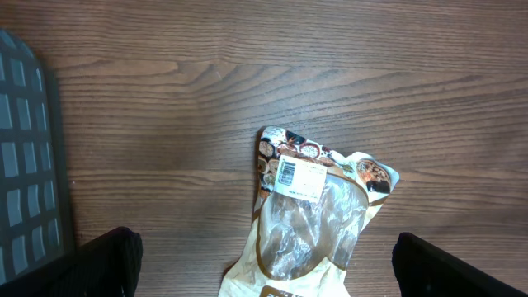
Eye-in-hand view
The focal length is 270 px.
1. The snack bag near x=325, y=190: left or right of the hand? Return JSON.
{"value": "right"}
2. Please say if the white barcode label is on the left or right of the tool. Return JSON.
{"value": "right"}
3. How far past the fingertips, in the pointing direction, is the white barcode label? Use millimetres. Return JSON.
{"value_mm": 161}
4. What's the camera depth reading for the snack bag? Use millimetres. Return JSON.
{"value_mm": 271}
